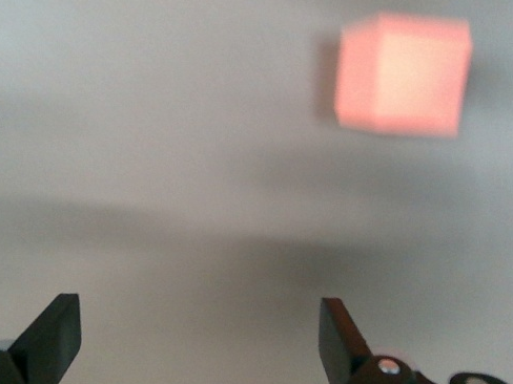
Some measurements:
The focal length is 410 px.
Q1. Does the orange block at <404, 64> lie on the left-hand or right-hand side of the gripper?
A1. Right, I think.

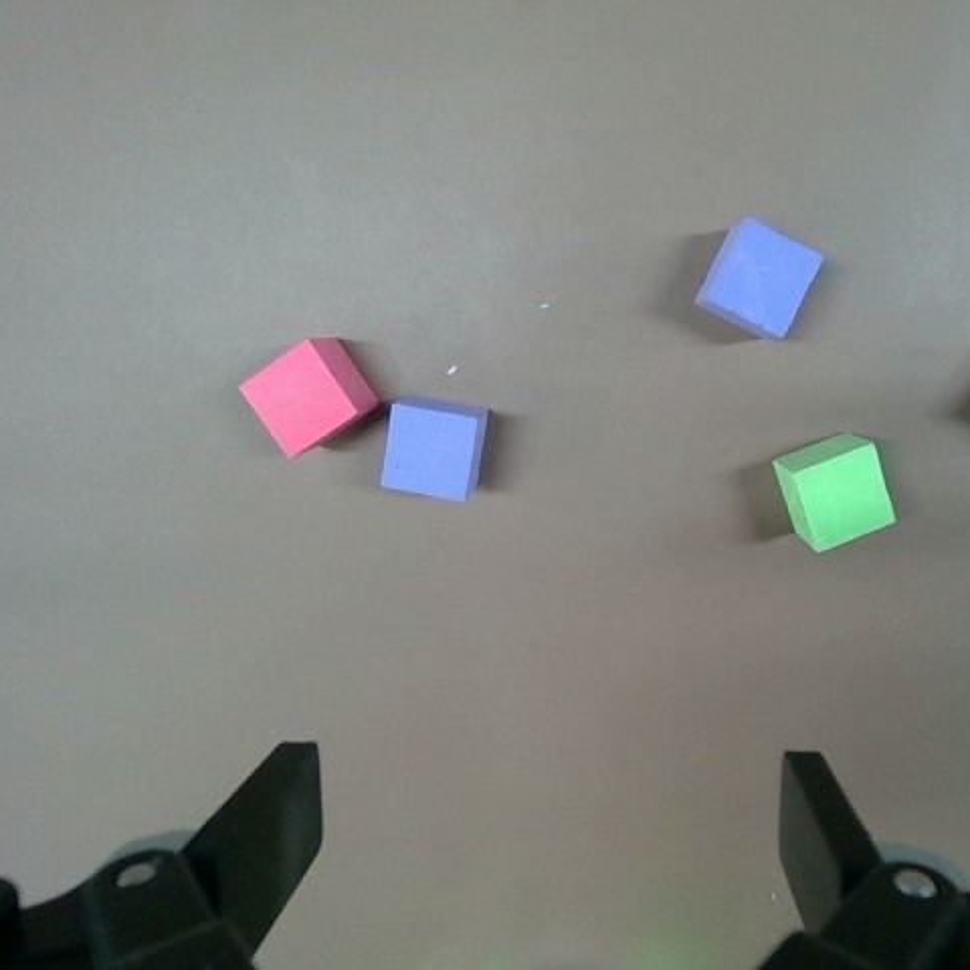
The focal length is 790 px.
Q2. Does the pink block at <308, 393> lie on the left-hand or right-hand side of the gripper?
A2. Left, I think.

